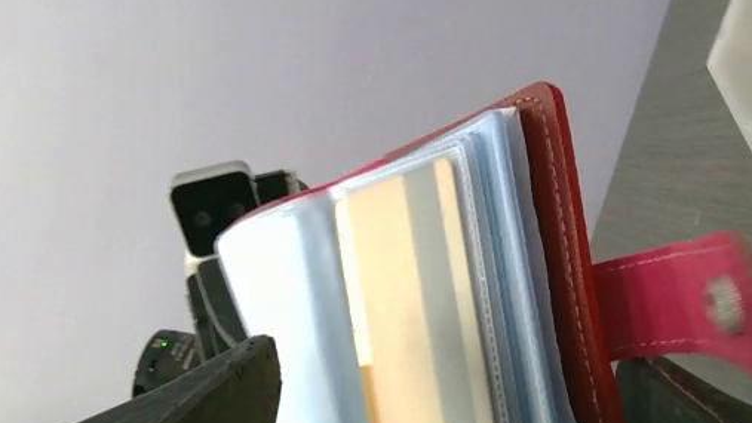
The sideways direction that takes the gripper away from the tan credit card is right.
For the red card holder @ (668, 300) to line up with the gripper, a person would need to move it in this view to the left.
